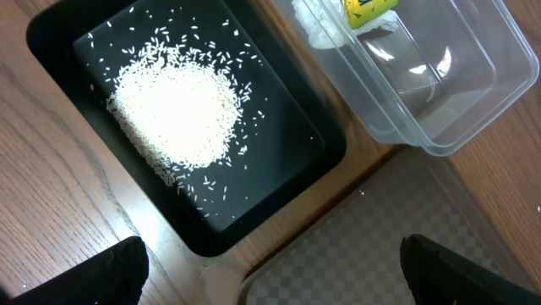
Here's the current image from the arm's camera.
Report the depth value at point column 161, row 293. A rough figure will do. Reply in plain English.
Close to 290 millimeters.
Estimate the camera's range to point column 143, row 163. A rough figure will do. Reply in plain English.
Its depth is about 284 millimeters.
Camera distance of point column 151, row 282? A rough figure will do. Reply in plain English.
289 millimeters or so.
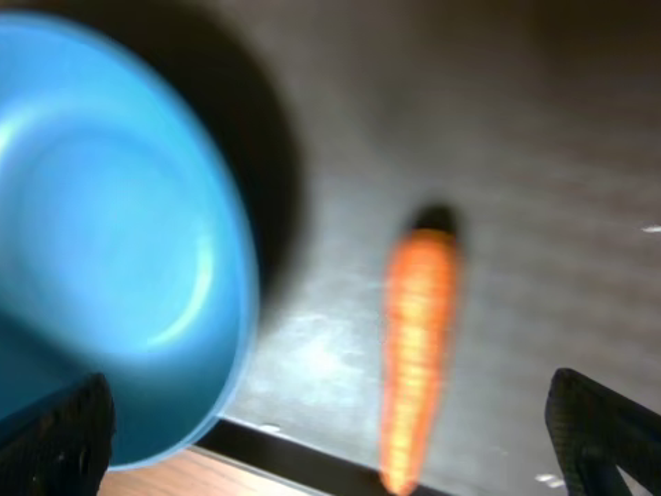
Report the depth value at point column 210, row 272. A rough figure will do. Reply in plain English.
Close to 225 millimeters.
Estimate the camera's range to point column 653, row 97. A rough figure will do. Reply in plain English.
Its depth is about 170 millimeters.
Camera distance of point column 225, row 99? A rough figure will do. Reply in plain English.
204 millimeters or so.
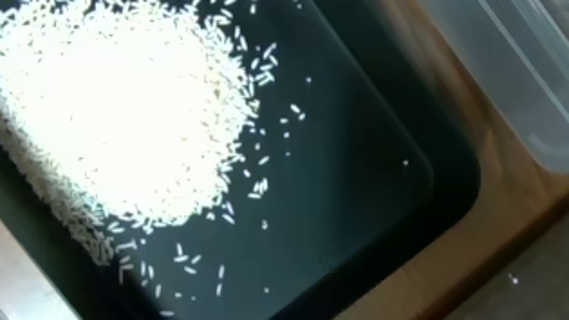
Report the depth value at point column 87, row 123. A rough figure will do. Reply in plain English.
Close to 296 millimeters.
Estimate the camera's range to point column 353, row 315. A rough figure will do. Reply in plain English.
Its depth is about 302 millimeters.
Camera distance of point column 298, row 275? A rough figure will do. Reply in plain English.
299 millimeters or so.
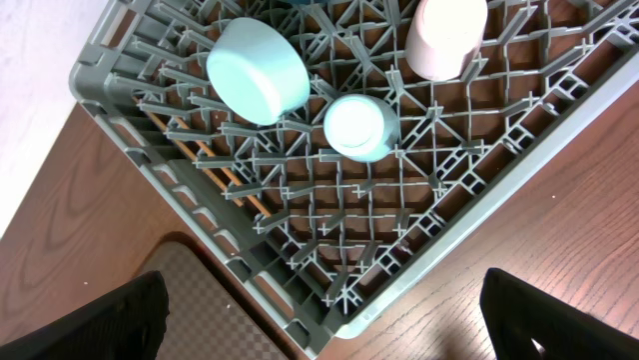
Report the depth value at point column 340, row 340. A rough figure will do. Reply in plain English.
Close to 433 millimeters.
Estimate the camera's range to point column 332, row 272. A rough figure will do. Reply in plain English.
Its depth is about 423 millimeters.
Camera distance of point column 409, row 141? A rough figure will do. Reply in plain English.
382 millimeters or so.
